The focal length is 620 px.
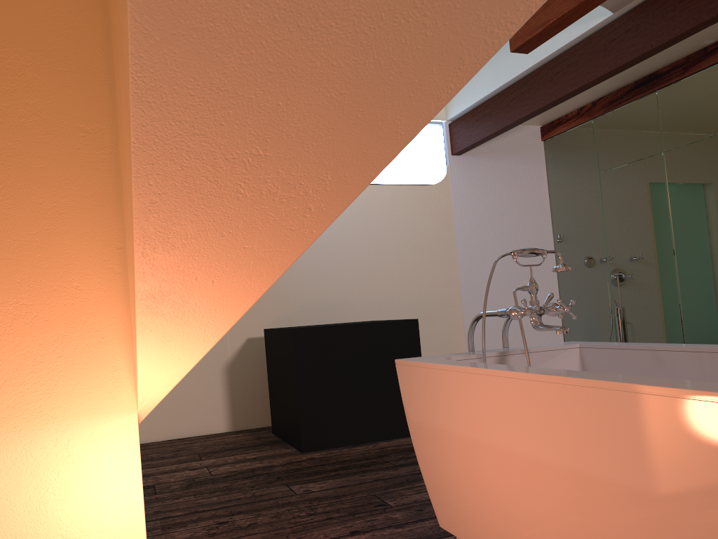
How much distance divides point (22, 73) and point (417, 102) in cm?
126

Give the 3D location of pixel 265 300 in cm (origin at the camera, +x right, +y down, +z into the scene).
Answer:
(-74, 4, 491)

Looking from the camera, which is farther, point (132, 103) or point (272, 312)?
point (272, 312)

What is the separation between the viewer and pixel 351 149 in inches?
40.4

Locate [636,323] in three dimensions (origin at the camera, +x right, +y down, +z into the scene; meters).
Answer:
(2.26, 0.23, 5.07)

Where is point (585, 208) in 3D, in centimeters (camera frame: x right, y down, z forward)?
(202, -77, 553)

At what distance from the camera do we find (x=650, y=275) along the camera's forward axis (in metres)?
4.90

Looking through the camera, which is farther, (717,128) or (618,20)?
(717,128)

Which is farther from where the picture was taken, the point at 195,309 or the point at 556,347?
the point at 556,347

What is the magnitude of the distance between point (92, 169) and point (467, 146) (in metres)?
4.14

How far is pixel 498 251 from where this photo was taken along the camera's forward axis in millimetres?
5724

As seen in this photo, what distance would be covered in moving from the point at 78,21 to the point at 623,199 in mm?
4493

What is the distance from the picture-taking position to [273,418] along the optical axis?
14.7 feet

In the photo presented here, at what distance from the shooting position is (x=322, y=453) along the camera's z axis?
3776mm

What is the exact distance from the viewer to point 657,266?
4.83m

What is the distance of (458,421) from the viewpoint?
187 centimetres

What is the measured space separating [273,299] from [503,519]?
11.3 feet

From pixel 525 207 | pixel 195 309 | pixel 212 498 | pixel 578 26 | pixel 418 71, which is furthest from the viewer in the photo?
pixel 525 207

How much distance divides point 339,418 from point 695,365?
7.83 feet

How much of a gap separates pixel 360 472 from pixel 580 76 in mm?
2886

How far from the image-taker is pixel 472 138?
17.4 ft

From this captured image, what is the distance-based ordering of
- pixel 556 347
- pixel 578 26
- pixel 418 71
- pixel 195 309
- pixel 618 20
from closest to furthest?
pixel 418 71
pixel 195 309
pixel 556 347
pixel 618 20
pixel 578 26

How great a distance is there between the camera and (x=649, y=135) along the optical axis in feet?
15.9
